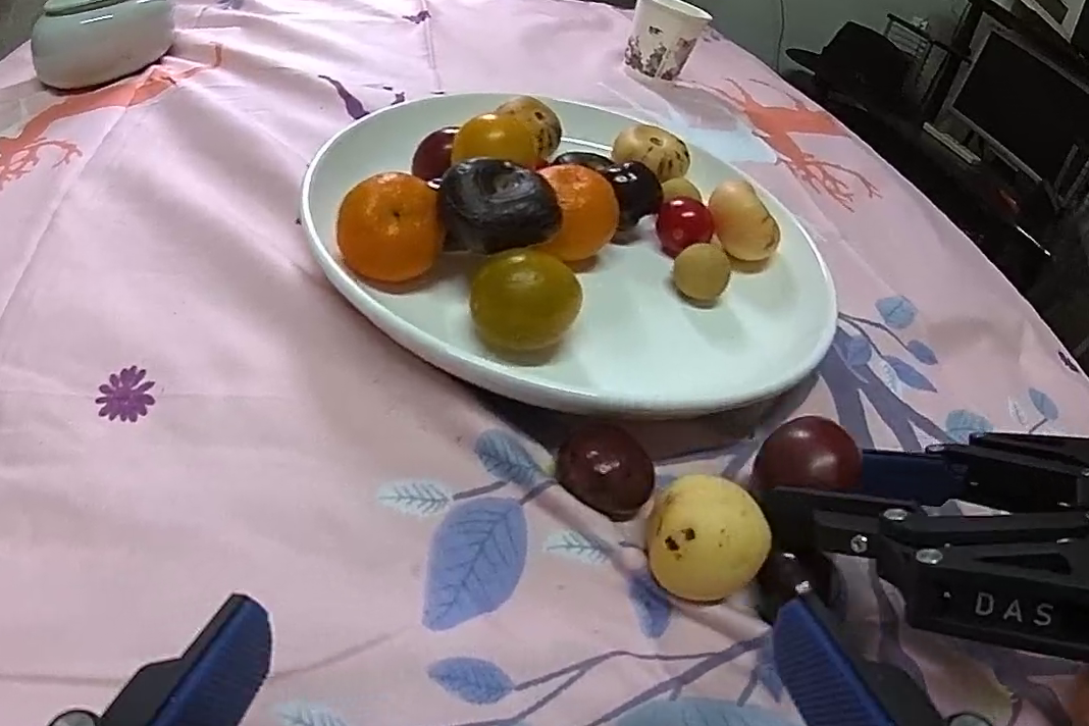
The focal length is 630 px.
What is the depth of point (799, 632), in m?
0.102
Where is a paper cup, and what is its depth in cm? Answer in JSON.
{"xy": [670, 28], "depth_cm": 46.3}
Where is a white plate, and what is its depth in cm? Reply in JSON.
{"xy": [641, 355], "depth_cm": 25.4}
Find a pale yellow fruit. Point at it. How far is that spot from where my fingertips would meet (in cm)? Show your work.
Where the fingertips would meet: pixel (518, 584), depth ≈ 13.1 cm
Pale yellow fruit: pixel (710, 529), depth ≈ 17.4 cm
Ahead = object depth − fingertip depth = 17.4 − 13.1 = 4.3 cm
Right of the fingertips ≈ 5.5 cm
Down from the fingertips ≈ -0.3 cm
Total distance = √(ahead² + right² + down²) = √(4.3² + 5.5² + (-0.3)²) = 7.0 cm
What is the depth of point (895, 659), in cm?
18.4
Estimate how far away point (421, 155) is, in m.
0.282
